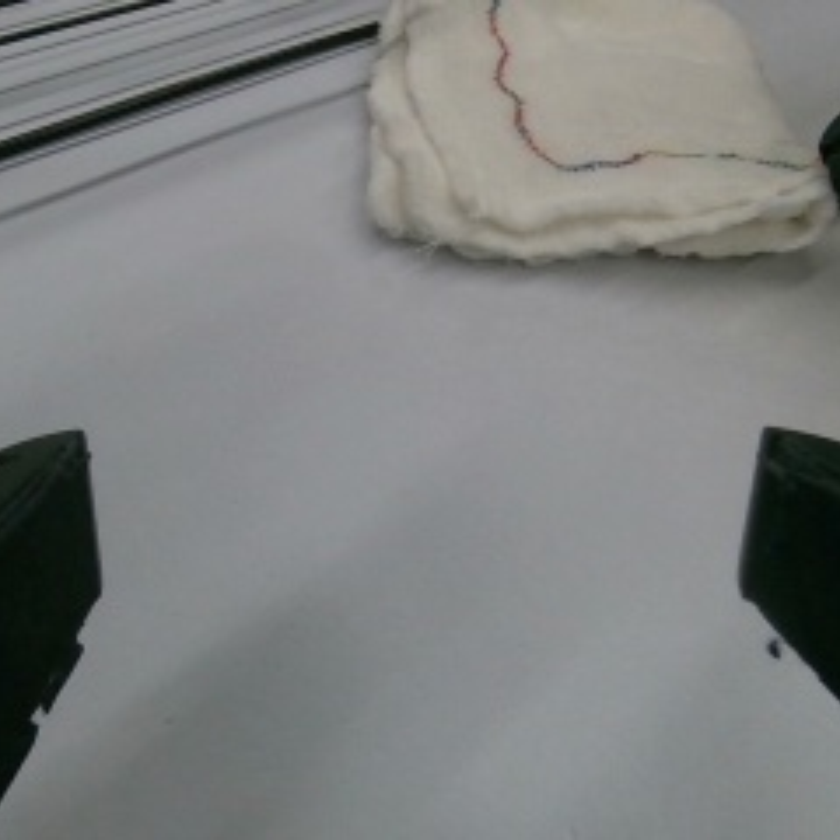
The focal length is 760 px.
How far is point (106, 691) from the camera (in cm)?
13.6
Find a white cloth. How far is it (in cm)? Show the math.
Pixel: (579, 134)
Endpoints: (372, 131), (789, 131)
Size in pixels = 789 - 372 = 417 px
Real size ~ 13.3 cm
Depth = focal length * real size / size in pixels = 760 * 13.3 / 417 = 24.2 cm
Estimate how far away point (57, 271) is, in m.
0.20
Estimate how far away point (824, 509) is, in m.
0.07
